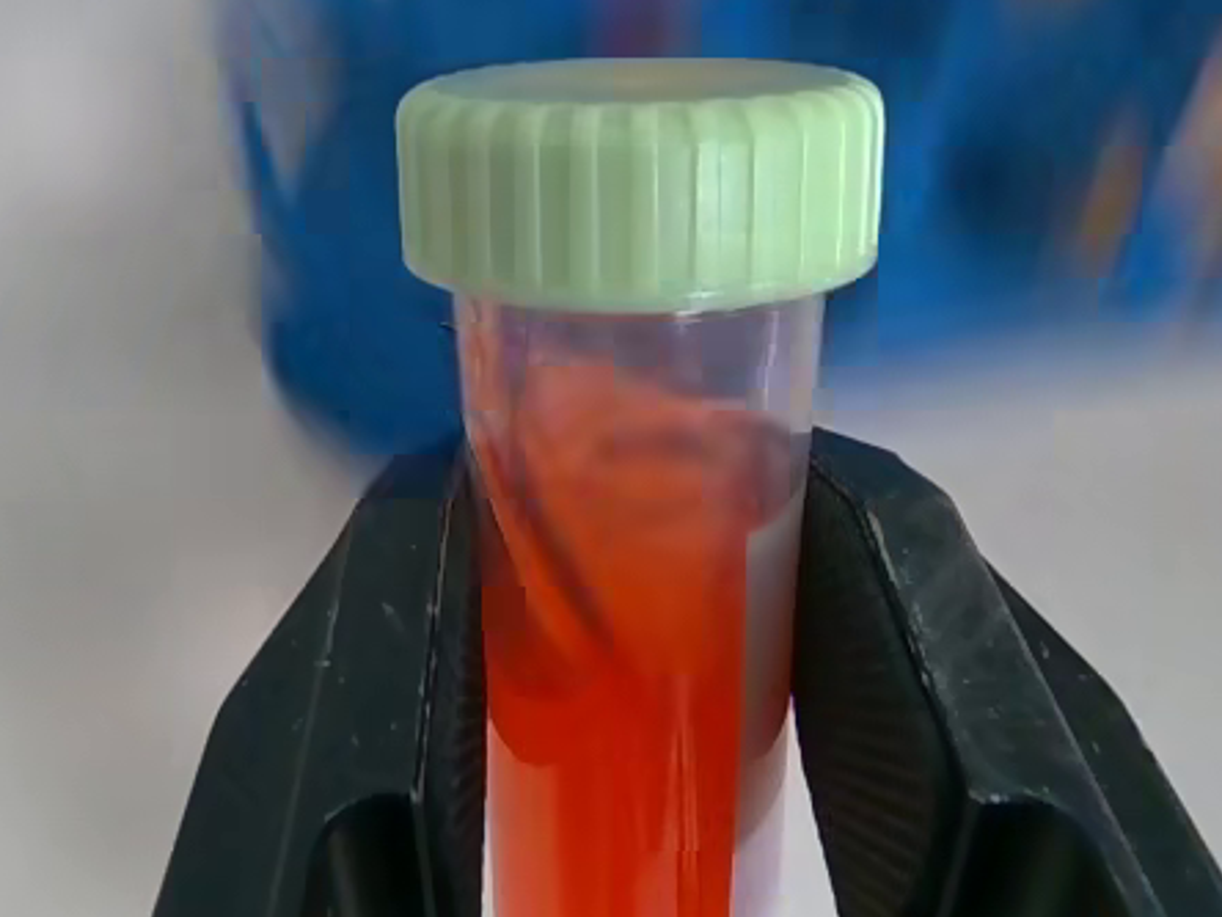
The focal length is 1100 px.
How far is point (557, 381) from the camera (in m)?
0.073
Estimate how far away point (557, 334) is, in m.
0.072
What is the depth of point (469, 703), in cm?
7.3
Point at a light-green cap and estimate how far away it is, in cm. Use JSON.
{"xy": [590, 185], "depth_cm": 6.7}
